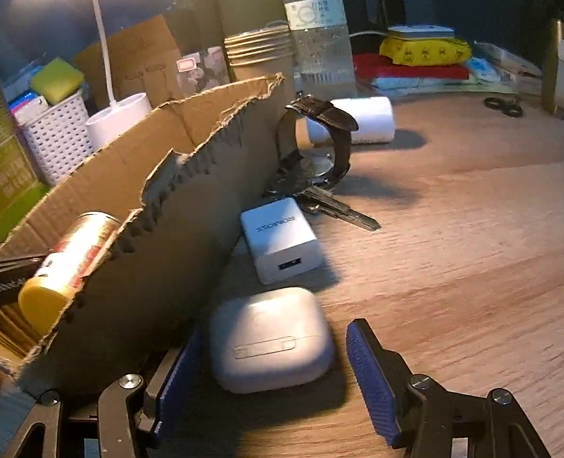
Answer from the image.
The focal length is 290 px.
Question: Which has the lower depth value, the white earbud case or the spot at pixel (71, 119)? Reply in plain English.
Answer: The white earbud case is nearer the lens.

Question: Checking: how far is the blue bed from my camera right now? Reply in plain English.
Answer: I don't see the blue bed anywhere in the frame.

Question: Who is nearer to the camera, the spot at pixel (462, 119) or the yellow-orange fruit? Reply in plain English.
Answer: I don't see any yellow-orange fruit in this image.

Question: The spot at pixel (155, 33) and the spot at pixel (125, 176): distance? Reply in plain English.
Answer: Estimated: 21.6 cm.

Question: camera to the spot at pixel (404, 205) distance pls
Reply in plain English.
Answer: 18.4 cm.

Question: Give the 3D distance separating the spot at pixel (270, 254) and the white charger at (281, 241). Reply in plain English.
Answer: About 1.0 cm.

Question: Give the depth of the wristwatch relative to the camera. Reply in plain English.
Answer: I'd say 26.1 cm.

